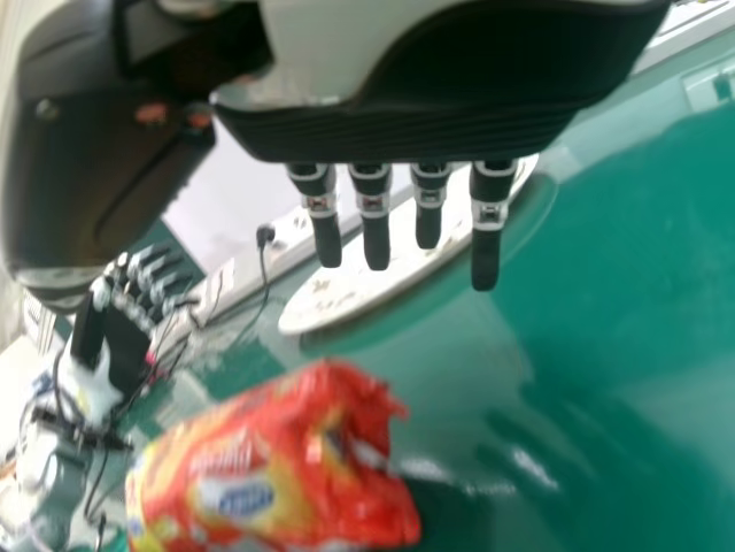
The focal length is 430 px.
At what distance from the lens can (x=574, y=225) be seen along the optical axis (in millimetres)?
236

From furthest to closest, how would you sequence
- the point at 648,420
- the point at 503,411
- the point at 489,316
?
the point at 489,316
the point at 503,411
the point at 648,420

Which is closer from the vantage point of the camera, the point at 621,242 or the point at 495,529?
the point at 495,529

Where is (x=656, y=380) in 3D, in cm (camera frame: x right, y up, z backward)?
(8.3, -3.2, -11.9)

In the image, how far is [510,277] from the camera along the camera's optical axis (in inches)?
9.22

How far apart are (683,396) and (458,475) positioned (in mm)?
78

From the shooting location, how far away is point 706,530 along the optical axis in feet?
0.236

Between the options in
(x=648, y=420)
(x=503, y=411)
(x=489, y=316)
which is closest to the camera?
(x=648, y=420)

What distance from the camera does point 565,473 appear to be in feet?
0.373

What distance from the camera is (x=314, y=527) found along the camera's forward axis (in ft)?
0.350

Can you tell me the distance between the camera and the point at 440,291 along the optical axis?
27.9cm

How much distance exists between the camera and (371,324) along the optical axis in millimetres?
303

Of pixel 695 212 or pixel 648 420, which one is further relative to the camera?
pixel 695 212

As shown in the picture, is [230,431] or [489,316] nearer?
[230,431]

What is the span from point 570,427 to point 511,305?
0.298 feet

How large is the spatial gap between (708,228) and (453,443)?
0.459 feet

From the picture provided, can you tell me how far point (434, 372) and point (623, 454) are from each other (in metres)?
0.108

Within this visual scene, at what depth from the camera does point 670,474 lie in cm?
9.1

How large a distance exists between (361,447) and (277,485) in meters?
0.027

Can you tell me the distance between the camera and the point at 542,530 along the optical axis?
0.102 m

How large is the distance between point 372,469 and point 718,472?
9.4 centimetres

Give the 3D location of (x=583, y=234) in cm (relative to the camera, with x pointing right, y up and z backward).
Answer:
(10.5, 2.3, -22.2)

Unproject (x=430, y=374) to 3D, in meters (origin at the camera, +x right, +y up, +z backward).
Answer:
(0.018, -0.047, -0.203)
